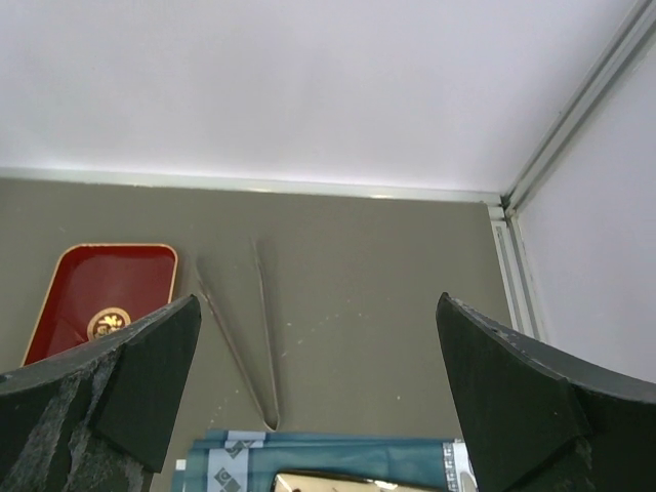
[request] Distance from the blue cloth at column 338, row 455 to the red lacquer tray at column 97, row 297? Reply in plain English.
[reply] Measured point to point, the red lacquer tray at column 97, row 297 and the blue cloth at column 338, row 455 are 38.7 centimeters apart.
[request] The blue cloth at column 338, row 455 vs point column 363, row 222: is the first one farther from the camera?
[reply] No.
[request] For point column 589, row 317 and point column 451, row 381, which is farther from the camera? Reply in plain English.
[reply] From the camera's viewpoint, the farther of point column 589, row 317 and point column 451, row 381 is point column 589, row 317.
